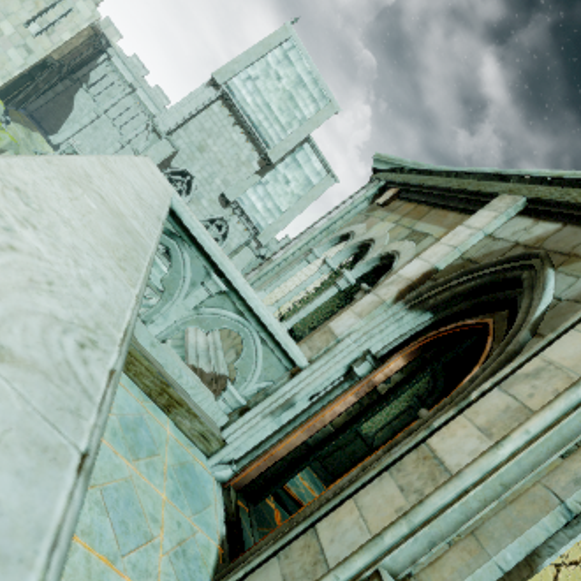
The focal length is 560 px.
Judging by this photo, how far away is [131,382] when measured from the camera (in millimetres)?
4927

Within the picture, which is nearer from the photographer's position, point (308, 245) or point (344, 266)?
point (344, 266)

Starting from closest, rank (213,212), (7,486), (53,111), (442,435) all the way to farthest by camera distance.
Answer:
1. (7,486)
2. (442,435)
3. (213,212)
4. (53,111)

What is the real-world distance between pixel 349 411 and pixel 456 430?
2200 mm

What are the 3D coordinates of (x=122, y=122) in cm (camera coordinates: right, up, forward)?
(-1798, 1800, 6648)

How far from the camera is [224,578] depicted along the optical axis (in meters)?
3.48

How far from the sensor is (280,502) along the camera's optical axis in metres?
7.04

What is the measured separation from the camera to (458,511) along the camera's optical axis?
9.46 feet

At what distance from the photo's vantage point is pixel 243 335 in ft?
17.6

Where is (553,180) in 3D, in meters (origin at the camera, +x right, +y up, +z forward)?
(2.50, 1.03, 5.22)

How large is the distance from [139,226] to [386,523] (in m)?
2.12

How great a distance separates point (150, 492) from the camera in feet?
12.3

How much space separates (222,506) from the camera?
15.3 feet

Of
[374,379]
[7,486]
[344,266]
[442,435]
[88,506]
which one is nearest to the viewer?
[7,486]

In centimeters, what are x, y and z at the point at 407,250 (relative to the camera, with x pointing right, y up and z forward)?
(142, 45, 670)

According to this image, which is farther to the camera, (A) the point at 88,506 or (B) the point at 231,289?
(B) the point at 231,289

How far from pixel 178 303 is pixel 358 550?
2.91m

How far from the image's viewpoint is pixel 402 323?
16.7 ft

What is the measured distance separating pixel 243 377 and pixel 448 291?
6.89ft

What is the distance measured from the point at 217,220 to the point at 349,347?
29.6m

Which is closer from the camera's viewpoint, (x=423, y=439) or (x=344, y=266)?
(x=423, y=439)

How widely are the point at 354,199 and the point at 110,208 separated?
27.7ft

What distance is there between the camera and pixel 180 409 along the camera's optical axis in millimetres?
5097
